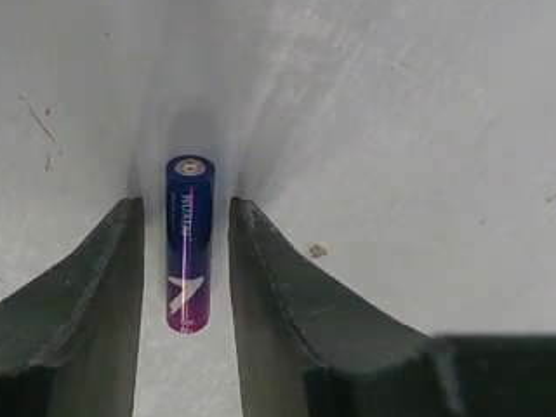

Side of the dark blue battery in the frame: left.
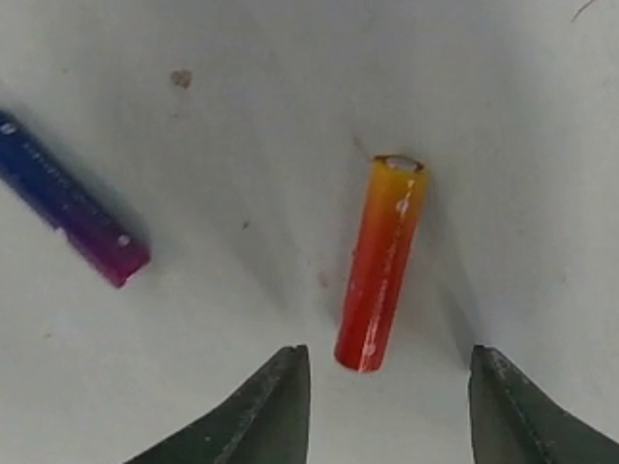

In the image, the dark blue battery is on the left.
